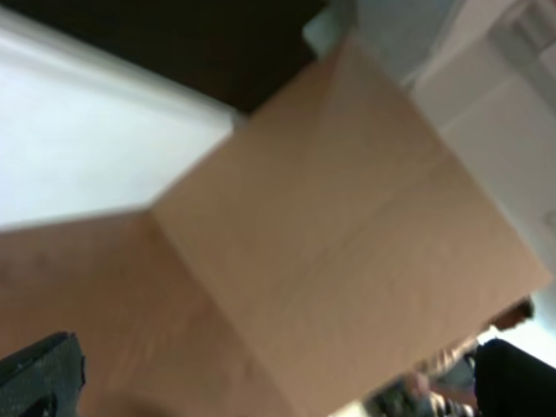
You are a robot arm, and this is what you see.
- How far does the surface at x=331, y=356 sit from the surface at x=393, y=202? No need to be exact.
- 0.47 meters.
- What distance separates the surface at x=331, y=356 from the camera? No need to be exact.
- 1.14 meters.
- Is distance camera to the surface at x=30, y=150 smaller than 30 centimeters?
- Nope.
